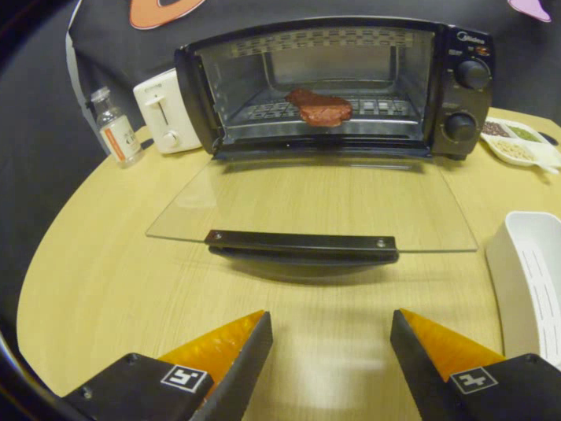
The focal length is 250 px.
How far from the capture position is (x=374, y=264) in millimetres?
152

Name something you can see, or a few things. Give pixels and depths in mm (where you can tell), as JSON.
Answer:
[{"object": "white tray", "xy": [544, 288], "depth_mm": 105}, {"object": "toaster oven", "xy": [334, 86], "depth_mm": 398}, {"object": "small bottle", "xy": [116, 128]}, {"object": "sectioned dish", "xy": [523, 142], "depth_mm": 243}, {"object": "dark handle", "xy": [301, 245], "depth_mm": 159}, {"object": "white toaster", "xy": [166, 110], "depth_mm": 333}]

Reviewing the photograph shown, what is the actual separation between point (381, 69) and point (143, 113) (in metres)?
0.41

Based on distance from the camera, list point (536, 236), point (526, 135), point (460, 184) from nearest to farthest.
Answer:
point (536, 236)
point (460, 184)
point (526, 135)

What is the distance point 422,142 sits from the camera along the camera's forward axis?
0.792 feet

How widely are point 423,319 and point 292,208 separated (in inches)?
6.60

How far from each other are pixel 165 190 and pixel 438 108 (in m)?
0.35

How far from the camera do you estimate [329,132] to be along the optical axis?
0.917ft

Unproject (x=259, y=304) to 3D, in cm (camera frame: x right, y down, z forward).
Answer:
(-1.8, 7.7, 17.3)

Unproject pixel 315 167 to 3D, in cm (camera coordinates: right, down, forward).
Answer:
(4.0, -5.9, 29.5)

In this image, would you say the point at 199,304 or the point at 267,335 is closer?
the point at 267,335

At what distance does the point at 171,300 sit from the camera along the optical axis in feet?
0.61

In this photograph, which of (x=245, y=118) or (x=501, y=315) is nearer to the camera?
(x=501, y=315)

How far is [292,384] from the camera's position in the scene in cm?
12.1

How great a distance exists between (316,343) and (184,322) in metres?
0.10

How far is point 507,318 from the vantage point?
0.10 metres

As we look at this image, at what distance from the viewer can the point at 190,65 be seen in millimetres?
231

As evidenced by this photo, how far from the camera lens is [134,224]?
11.04 inches
